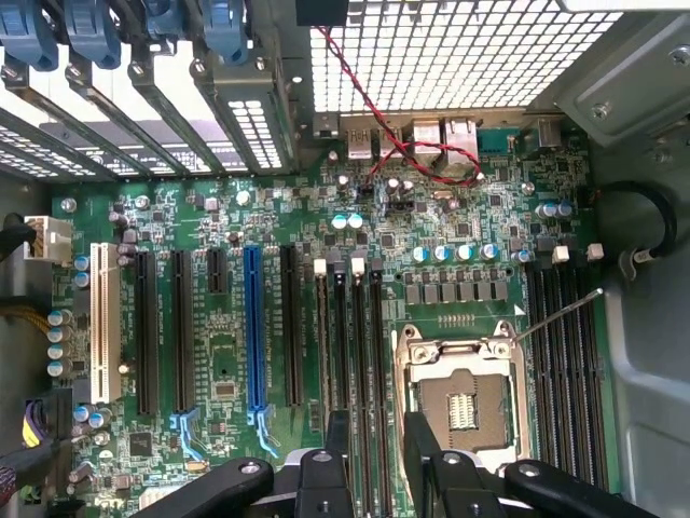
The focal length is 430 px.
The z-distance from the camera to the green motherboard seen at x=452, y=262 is 0.251 meters.
